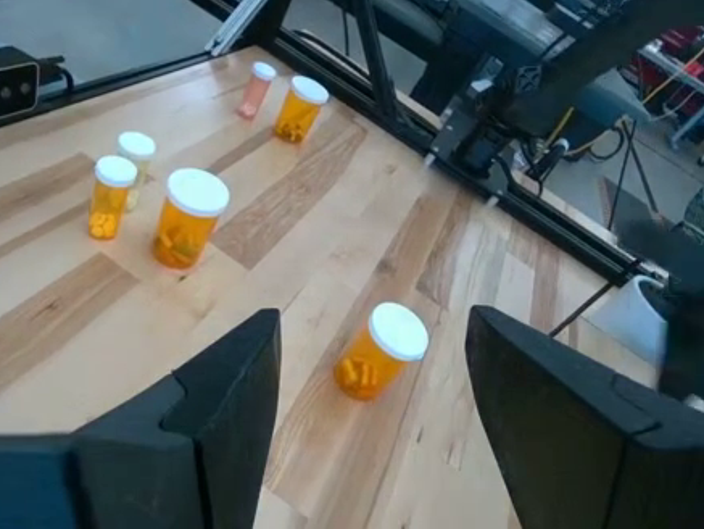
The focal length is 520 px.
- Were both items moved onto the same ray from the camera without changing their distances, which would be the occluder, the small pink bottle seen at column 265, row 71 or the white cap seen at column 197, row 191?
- the white cap
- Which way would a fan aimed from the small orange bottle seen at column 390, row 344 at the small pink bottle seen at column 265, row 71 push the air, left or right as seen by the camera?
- left
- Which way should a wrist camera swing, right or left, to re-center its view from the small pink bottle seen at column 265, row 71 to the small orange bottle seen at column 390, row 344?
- right
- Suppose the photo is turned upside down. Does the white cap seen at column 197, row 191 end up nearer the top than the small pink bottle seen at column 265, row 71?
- yes
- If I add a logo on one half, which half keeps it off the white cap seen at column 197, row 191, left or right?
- right
